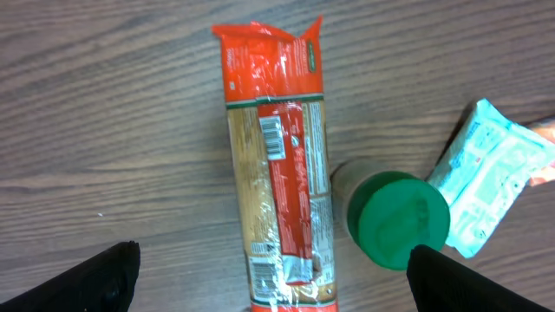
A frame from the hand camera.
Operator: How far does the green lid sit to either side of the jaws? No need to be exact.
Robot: 9 centimetres to the right
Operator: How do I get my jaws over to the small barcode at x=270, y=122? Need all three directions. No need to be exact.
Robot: 0 centimetres to the left, 0 centimetres up, 13 centimetres forward
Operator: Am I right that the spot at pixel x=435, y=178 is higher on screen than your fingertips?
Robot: yes
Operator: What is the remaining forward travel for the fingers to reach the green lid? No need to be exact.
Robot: roughly 8 centimetres
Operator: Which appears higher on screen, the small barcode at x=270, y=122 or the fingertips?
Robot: the small barcode at x=270, y=122
